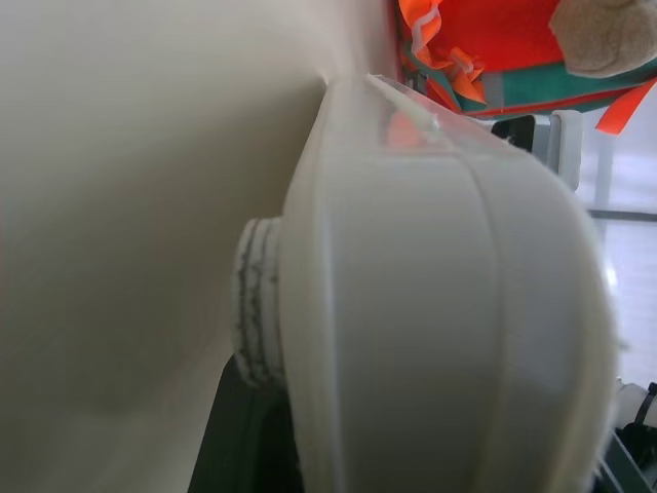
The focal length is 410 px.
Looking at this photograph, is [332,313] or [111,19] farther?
[111,19]

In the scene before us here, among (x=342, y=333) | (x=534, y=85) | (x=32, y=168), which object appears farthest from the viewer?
(x=534, y=85)

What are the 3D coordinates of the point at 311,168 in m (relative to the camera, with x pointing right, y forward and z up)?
(-0.003, 0.067, 0.013)

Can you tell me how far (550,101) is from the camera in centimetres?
38.5

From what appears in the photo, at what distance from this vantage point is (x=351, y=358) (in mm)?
53

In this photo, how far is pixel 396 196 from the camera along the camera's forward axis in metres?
0.06

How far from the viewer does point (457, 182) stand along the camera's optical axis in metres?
0.06

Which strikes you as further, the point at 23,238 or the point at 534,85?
the point at 534,85

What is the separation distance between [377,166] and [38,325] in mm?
75

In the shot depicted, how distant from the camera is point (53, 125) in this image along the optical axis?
0.257 feet

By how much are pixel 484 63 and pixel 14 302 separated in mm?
405

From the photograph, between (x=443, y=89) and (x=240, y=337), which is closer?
(x=240, y=337)

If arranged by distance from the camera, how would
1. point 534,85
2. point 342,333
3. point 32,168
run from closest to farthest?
point 342,333 → point 32,168 → point 534,85

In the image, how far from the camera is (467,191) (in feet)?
0.20

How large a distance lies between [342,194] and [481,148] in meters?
0.03

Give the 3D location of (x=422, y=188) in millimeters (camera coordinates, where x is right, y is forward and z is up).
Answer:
(14, 61, 9)

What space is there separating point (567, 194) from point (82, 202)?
0.306ft

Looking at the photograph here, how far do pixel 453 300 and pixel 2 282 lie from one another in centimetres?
8.0

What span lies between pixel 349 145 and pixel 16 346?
0.08 m

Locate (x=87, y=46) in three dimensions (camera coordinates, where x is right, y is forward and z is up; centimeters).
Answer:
(-4.9, 8.2, 4.1)

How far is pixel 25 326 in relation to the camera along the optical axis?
0.08 m

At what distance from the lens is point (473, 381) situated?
5.3 cm

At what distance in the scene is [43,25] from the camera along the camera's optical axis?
0.07 meters
